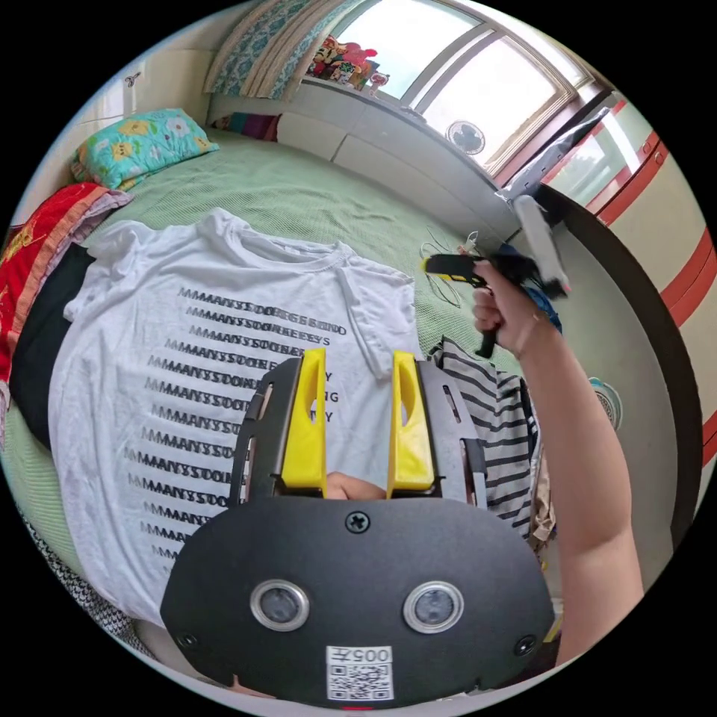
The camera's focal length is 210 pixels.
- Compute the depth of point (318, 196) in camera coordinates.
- It's about 21.2 in away.
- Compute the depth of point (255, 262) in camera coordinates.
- It's about 11.4 in away.
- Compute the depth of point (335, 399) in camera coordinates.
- It's about 10.7 in away.
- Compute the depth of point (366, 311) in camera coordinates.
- It's about 14.1 in away.
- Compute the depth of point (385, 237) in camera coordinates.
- It's about 24.1 in away.
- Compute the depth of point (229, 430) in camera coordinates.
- It's about 7.6 in away.
